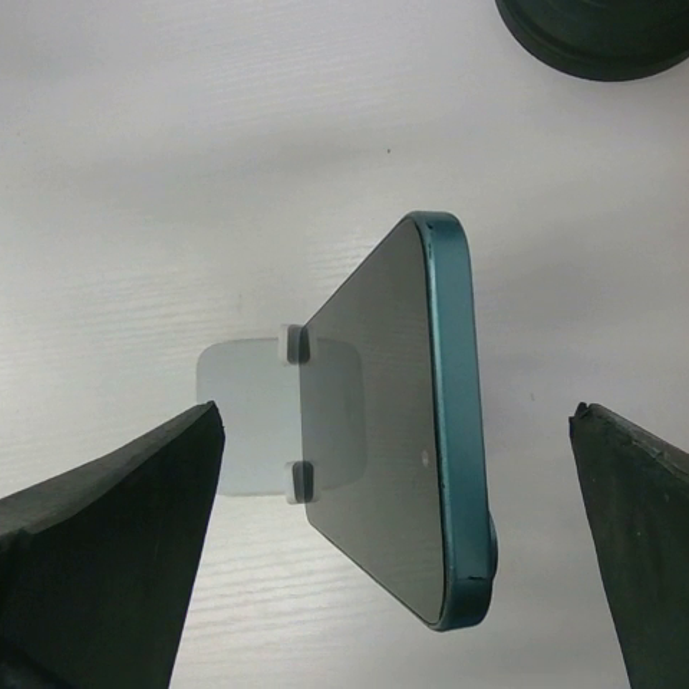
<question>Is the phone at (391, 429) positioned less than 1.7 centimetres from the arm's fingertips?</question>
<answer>no</answer>
